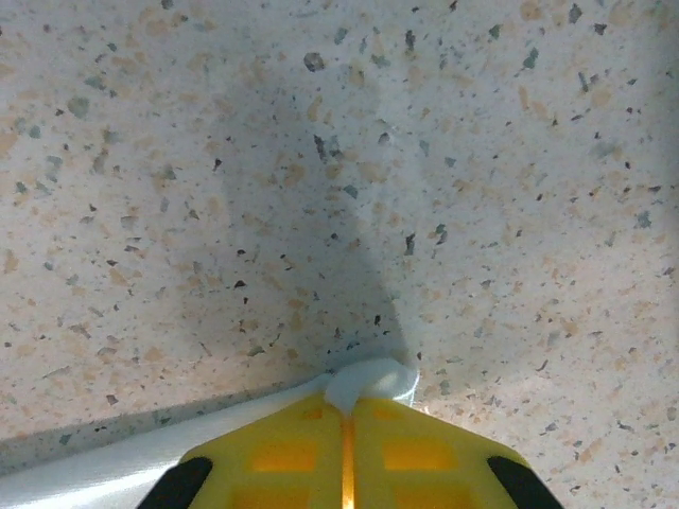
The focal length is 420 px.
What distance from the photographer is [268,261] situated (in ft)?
0.272

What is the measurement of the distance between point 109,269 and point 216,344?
0.026 meters

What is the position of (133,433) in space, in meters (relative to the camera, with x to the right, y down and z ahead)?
(-0.046, 0.039, 0.091)

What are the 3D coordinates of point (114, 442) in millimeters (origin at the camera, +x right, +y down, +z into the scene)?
(-50, 41, 91)

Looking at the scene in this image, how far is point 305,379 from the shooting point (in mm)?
91

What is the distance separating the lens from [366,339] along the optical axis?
3.54 inches

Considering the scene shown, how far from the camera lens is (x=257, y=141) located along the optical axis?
7.6 cm

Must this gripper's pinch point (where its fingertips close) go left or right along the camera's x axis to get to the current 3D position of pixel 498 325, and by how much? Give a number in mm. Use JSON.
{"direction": "right", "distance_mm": 34}

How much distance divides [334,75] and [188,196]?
35 millimetres

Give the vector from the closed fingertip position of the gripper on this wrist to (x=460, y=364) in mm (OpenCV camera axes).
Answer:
(26, -11, 1)

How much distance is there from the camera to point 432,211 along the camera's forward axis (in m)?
0.083

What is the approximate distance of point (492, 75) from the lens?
7.7 centimetres

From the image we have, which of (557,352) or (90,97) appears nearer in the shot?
(90,97)

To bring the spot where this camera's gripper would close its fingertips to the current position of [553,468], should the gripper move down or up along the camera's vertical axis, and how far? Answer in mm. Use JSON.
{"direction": "down", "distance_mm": 19}

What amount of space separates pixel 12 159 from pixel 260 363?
0.060 metres

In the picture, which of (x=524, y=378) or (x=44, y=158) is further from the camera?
(x=524, y=378)

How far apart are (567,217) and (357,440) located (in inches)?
2.43

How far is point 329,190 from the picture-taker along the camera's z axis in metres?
0.080

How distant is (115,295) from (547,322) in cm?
9.2

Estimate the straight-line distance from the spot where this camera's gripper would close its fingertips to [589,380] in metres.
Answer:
0.059

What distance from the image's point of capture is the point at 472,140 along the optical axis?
8.0cm

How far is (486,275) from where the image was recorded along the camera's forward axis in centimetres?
8.8

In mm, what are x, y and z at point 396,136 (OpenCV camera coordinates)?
(10, -23, 78)

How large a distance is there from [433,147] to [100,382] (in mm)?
84

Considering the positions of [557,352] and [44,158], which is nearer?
[44,158]
